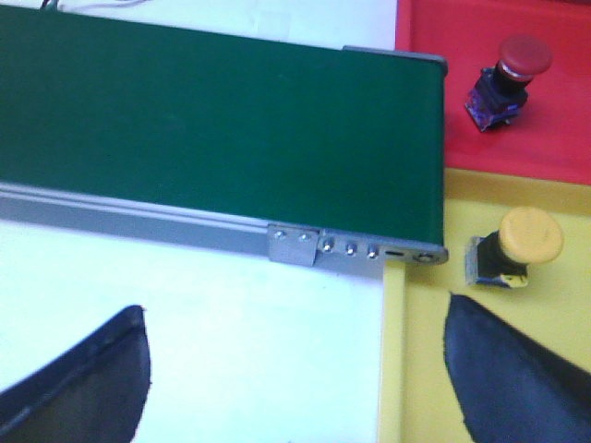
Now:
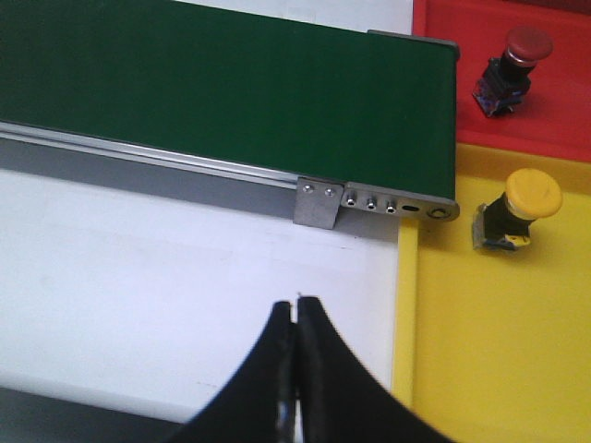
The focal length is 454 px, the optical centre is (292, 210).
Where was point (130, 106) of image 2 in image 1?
[83, 149]
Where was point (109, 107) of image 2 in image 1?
[59, 151]
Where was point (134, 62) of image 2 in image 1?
[87, 96]
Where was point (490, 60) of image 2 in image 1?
[483, 71]
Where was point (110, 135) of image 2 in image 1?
[60, 184]
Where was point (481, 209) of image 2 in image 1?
[474, 241]
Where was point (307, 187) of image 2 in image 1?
[279, 234]
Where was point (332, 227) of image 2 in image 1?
[312, 264]
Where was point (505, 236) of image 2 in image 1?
[500, 276]
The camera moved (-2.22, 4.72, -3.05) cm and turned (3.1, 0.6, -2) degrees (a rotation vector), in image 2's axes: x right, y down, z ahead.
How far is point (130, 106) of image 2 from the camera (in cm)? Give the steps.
Same point in image 1: (83, 149)
Lens distortion: small
Corrected for the turn = (83, 149) rotated by (-3.1, -0.6, 2) degrees = (80, 166)
Disparity in y = 166 − 106 = 60 px
Pixels from centre = 166 − 210 = -44 px
Depth = (focal length × move down − pixels from centre × move ahead) / disparity = (454 × 4.72 − (-44) × (-3.05)) / 60 = (2142.88 − 134.2) / 60 = 2008.68 / 60 = 33.5 cm
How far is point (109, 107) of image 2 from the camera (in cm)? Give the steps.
Same point in image 1: (59, 151)
Lens distortion: small
Corrected for the turn = (59, 151) rotated by (-3.1, -0.6, 2) degrees = (56, 167)
Disparity in y = 167 − 107 = 60 px
Pixels from centre = 167 − 210 = -43 px
Depth = (focal length × move down − pixels from centre × move ahead) / disparity = (454 × 4.72 − (-43) × (-3.05)) / 60 = (2142.88 − 131.15) / 60 = 2011.73 / 60 = 33.5 cm
